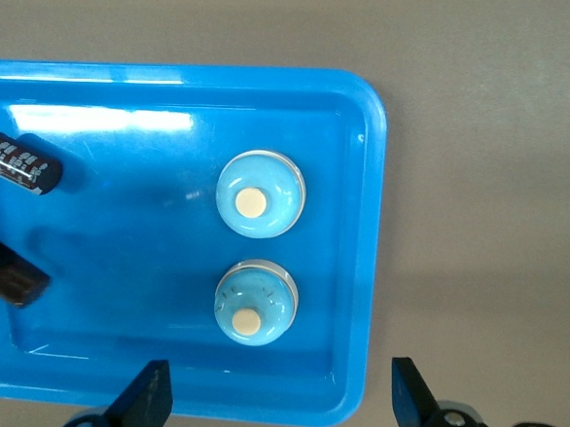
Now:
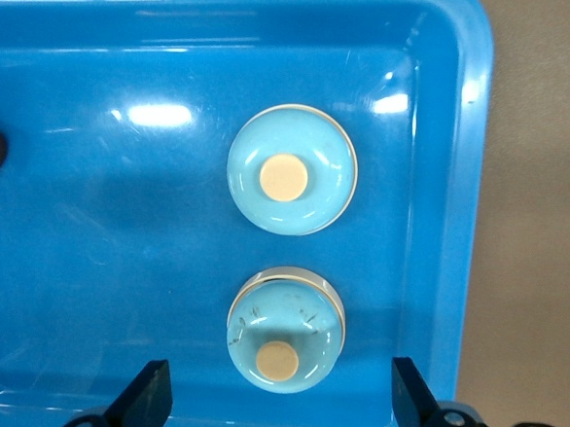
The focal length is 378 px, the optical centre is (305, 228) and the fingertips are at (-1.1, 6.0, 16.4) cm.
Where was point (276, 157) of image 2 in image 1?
[246, 189]
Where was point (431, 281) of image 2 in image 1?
[350, 269]
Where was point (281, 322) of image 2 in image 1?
[250, 296]
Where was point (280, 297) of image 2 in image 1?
[250, 279]
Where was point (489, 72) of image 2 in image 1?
[385, 137]
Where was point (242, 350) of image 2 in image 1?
[224, 314]
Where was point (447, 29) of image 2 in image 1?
[358, 110]
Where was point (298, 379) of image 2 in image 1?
[261, 335]
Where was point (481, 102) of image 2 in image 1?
[380, 156]
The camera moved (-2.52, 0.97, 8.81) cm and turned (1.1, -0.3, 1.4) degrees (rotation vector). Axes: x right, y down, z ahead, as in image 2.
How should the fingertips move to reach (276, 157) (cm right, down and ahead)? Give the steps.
Match in image 1: (246, 189)
Lens distortion: small
With the camera's turn undone = (246, 189) rotated by (-1.1, 0.3, -1.4) degrees = (247, 198)
Parallax in y = 198 - 157 = 41 px
Pixels from centre = 198 - 228 = -30 px
Depth = (focal length * move down - pixels from centre * move ahead) / parallax = (378 * 0.97 - (-30) * 8.81) / 41 = (366.66 - (-264.3)) / 41 = 630.96 / 41 = 15.4 cm
Right of the camera = (x - centre x) * depth / focal length = (276 - 305) * 15.4 / 378 = -1.2 cm
Down from the camera = (y - centre y) * depth / focal length = (157 - 228) * 15.4 / 378 = -2.9 cm
From the fingertips = (right, down, depth) - fingertips = (-1.2, -2.9, 15.4) - (-1.1, 6.0, 16.4) = (-0.1, -8.9, -1.0) cm
Between the fingers? no
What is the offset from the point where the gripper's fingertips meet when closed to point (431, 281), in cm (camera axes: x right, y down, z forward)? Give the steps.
Match in image 1: (350, 269)
Lens distortion: small
With the camera's turn undone = (350, 269) rotated by (-1.1, 0.3, -1.4) degrees = (353, 275)
Parallax in x = 353 - 431 = -78 px
Pixels from centre = 353 - 305 = 48 px
Depth = (focal length * move right - pixels from centre * move ahead) / parallax = (378 * (-2.52) - 48 * 8.81) / (-78) = (-952.56 - 422.88) / (-78) = -1375.44 / (-78) = 17.6 cm
Right of the camera = (x - centre x) * depth / focal length = (431 - 305) * 17.6 / 378 = 5.9 cm
Down from the camera = (y - centre y) * depth / focal length = (281 - 228) * 17.6 / 378 = 2.5 cm
From the fingertips = (right, down, depth) - fingertips = (5.9, 2.5, 17.6) - (-1.1, 6.0, 16.4) = (7.0, -3.5, 1.2) cm
Between the fingers? no
